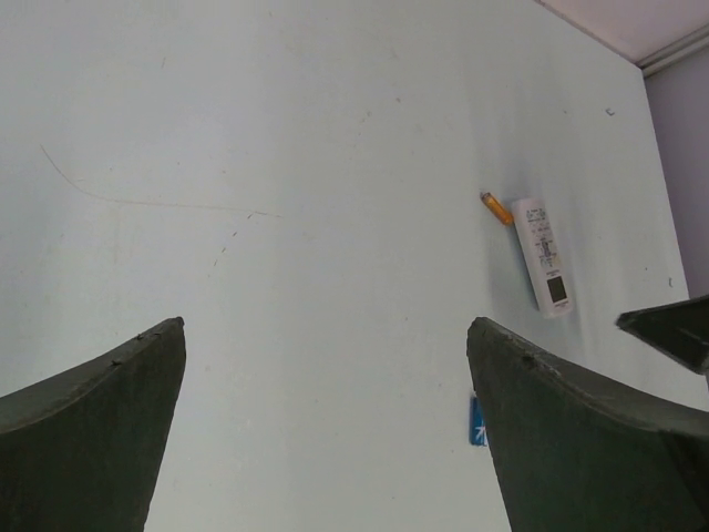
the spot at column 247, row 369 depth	326 millimetres.
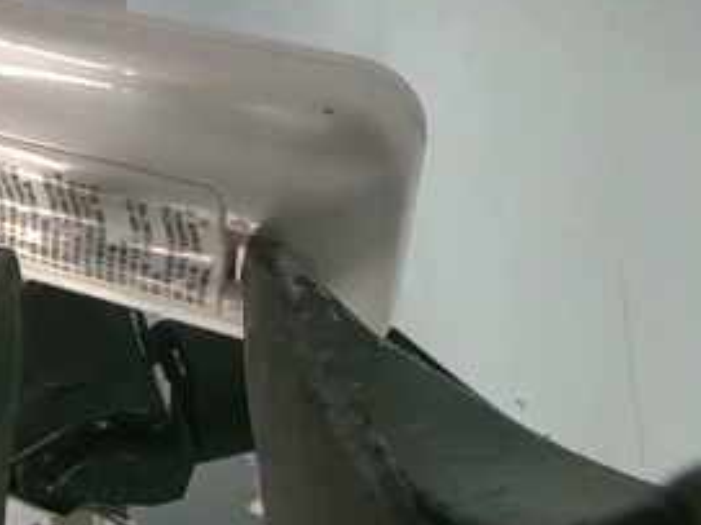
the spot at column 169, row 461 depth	430 millimetres.
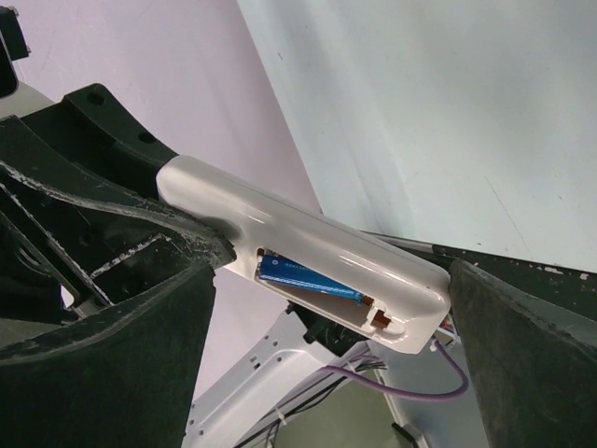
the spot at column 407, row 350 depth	158 millimetres.
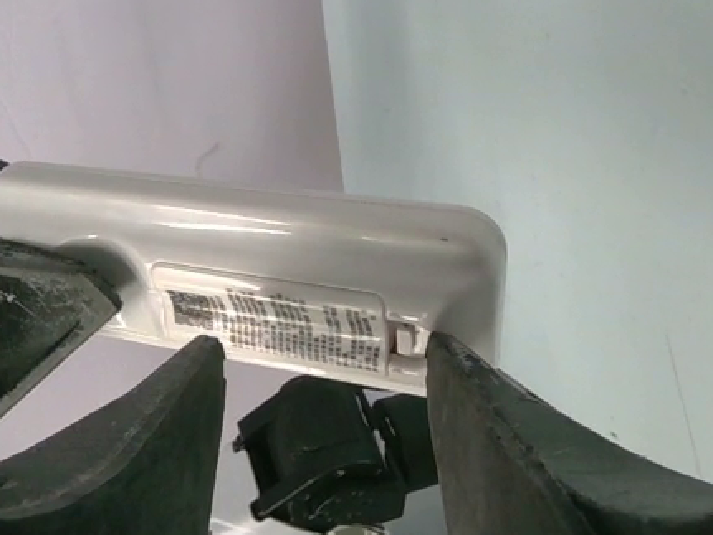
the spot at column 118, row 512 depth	72 millimetres.
